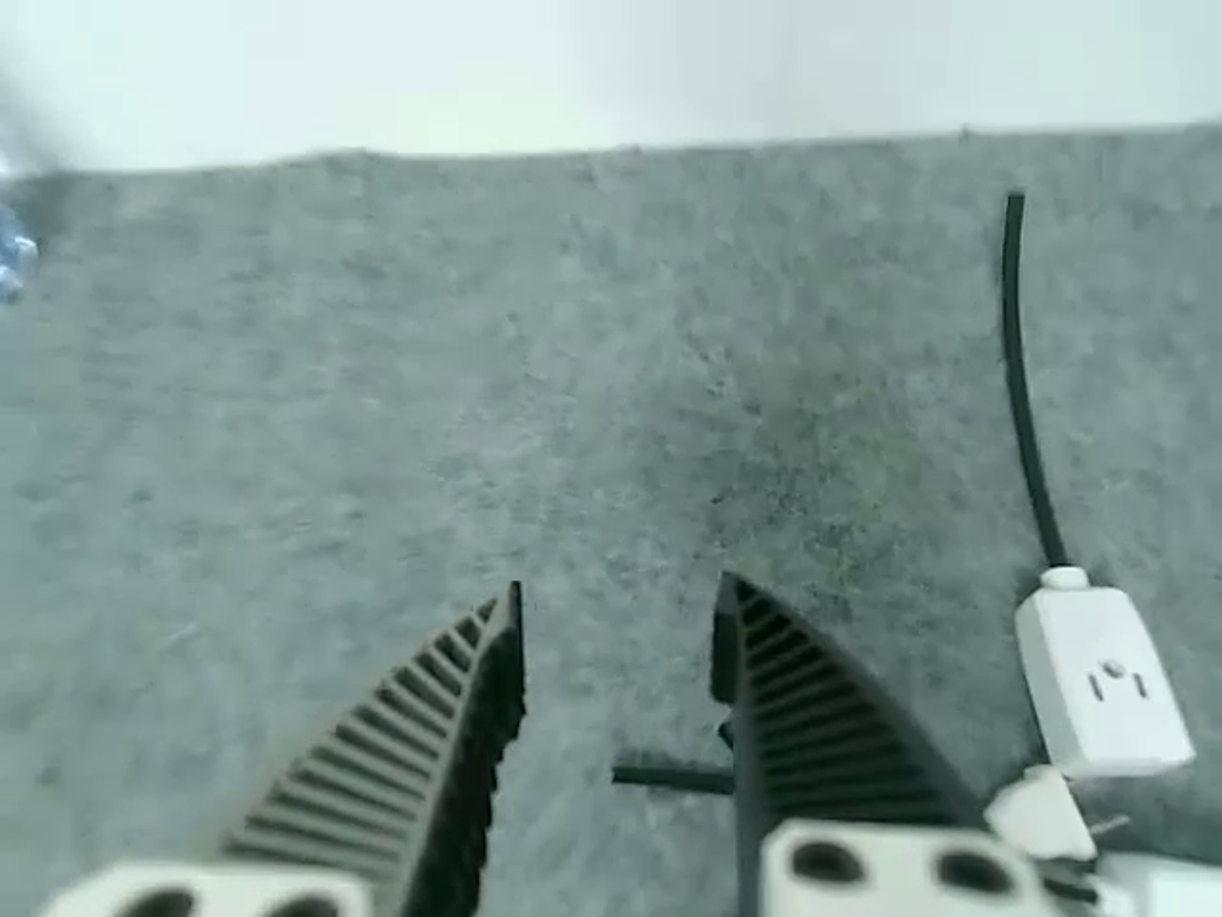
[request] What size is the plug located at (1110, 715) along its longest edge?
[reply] about 60 mm
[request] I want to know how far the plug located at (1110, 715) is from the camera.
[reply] about 234 mm
